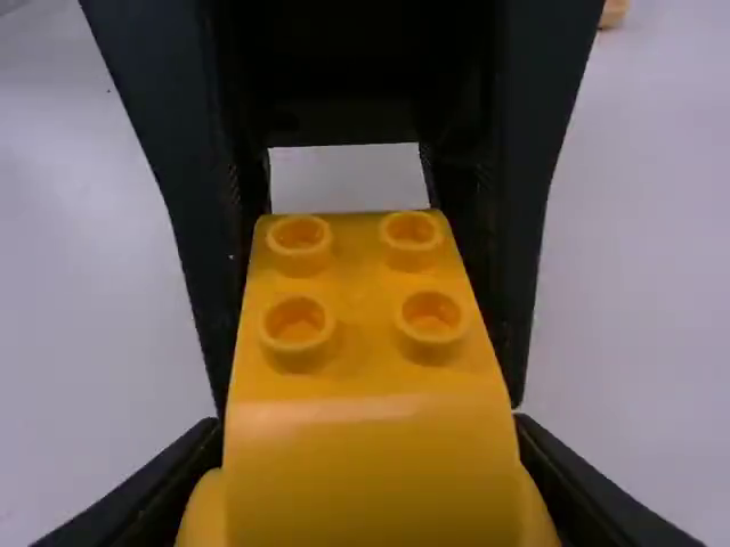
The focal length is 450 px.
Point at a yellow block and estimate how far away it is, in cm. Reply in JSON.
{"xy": [371, 427], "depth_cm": 5.7}
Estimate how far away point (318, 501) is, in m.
0.06
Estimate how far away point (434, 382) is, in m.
0.06
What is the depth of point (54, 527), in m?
0.10
